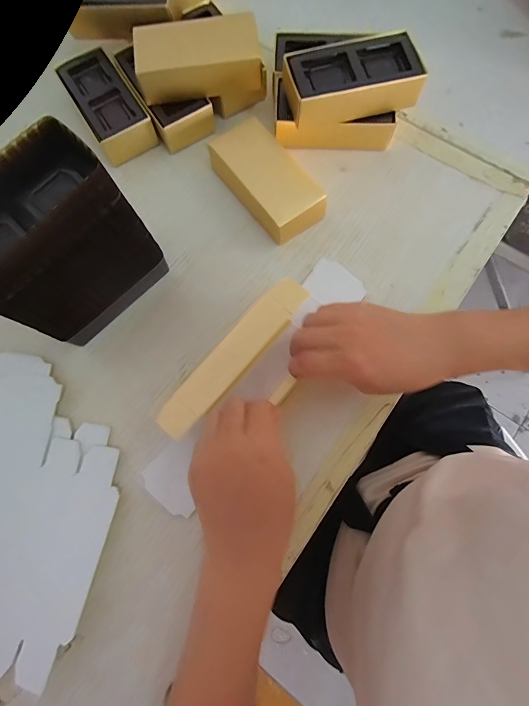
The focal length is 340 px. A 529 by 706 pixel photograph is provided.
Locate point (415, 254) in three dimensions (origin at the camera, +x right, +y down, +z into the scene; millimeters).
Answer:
(142, -93, 326)

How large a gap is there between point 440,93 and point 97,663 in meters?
0.607

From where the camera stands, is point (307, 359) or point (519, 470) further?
point (519, 470)

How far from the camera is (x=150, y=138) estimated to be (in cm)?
35.1

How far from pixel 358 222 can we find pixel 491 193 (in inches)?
5.28

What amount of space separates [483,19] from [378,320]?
42.4cm

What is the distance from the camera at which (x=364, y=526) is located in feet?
1.160

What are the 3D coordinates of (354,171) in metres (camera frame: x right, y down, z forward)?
(0.091, -0.184, 0.349)

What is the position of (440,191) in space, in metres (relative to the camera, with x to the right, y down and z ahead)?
(0.174, -0.159, 0.341)

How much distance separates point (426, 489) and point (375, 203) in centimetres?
27.8

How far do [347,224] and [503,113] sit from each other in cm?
20.8

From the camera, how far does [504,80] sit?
36.8cm

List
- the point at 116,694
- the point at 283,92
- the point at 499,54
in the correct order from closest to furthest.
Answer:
the point at 116,694 → the point at 283,92 → the point at 499,54

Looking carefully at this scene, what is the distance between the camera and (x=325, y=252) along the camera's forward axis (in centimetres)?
32.7

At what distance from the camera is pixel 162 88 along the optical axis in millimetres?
325

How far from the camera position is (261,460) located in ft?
0.687

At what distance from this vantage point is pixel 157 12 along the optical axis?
1.066ft

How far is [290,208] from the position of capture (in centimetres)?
30.4

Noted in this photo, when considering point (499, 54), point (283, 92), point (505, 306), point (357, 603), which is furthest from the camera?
point (505, 306)

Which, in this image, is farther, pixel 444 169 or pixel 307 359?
pixel 444 169

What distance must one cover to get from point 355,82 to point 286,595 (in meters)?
0.558

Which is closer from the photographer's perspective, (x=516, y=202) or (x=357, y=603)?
(x=357, y=603)

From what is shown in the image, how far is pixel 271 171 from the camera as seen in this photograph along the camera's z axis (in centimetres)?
31.2
